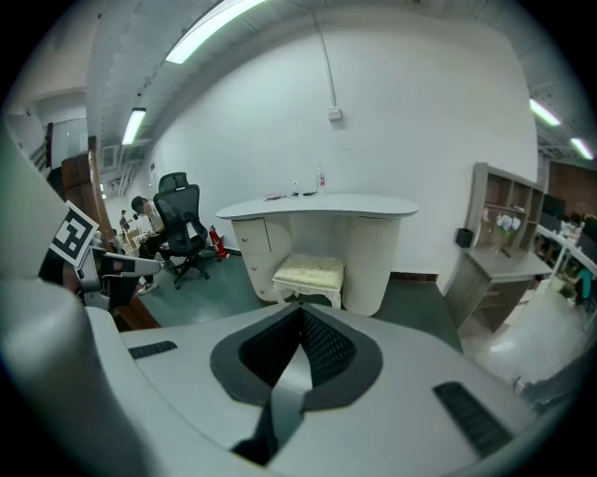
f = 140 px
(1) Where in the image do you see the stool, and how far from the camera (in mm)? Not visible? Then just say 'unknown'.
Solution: (310, 273), 705 millimetres
